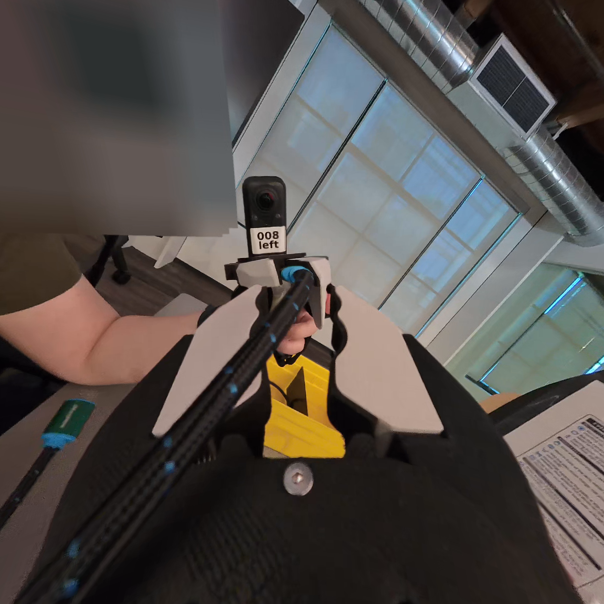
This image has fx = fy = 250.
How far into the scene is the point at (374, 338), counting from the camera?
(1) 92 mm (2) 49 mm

(1)

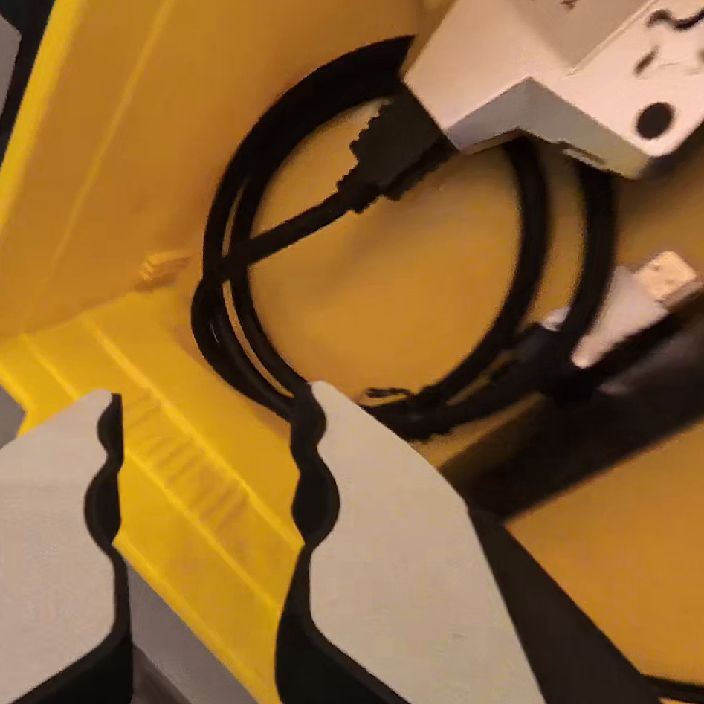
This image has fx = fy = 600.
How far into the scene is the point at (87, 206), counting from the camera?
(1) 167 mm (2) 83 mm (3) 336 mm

(1)

